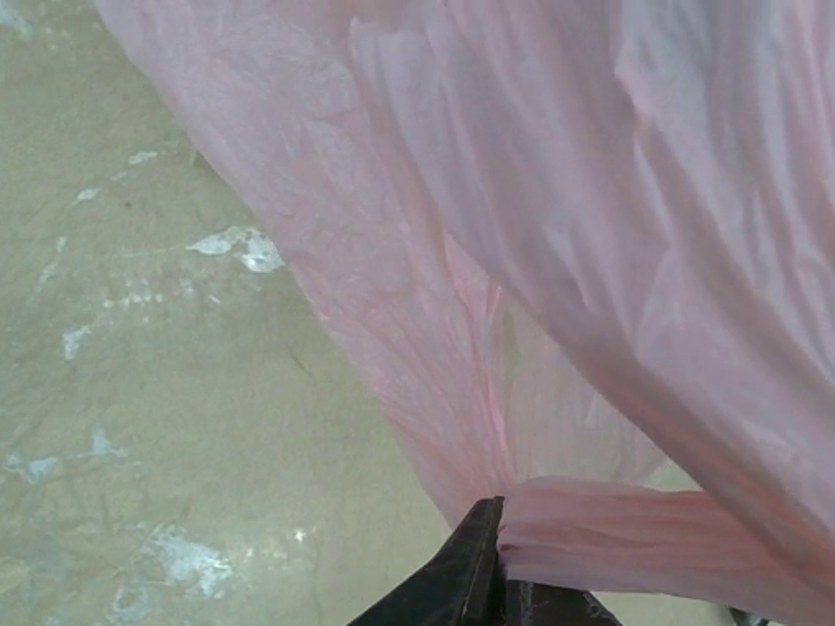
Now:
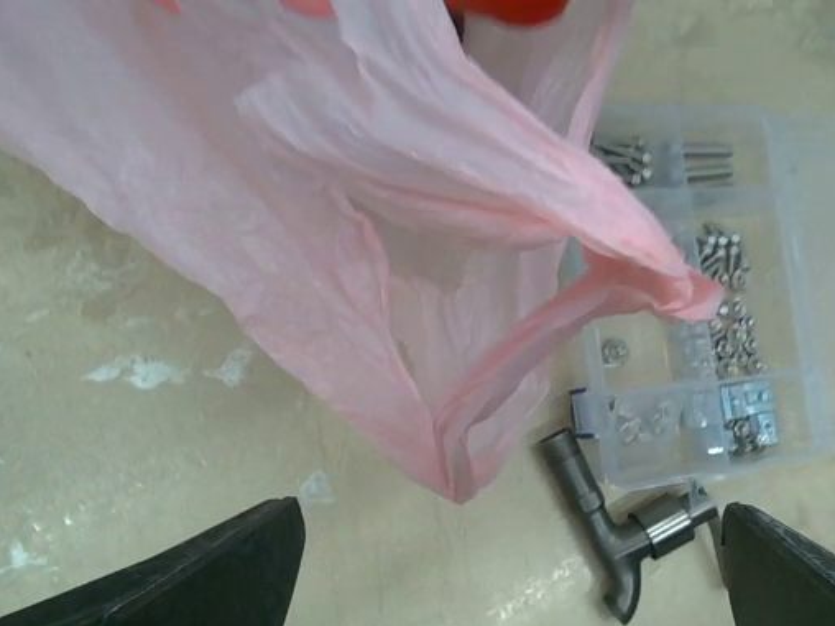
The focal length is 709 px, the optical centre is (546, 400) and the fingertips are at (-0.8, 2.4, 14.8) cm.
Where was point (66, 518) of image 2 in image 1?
[155, 409]
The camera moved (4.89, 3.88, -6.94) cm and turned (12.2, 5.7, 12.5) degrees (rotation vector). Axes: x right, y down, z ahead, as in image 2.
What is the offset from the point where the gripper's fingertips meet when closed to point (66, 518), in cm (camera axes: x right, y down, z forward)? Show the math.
In image 1: (155, 409)
Lens distortion: small
Without the rotation = (155, 409) rotated by (-12.2, -5.7, -12.5) degrees = (69, 670)
Disparity in y = 670 - 518 = 152 px
Pixels from centre = 670 - 400 = 270 px
Depth = (focal length * move down - pixels from centre * move ahead) / disparity = (709 * 3.88 - 270 * (-6.94)) / 152 = (2750.92 - (-1873.8)) / 152 = 4624.72 / 152 = 30.4 cm
Right of the camera ≈ -20.9 cm
Down from the camera ≈ 5.1 cm
Offset = (right, down, depth) - fingertips = (-20.9, 5.1, 30.4) - (-0.8, 2.4, 14.8) = (-20.1, 2.7, 15.6) cm
Between the fingers? no
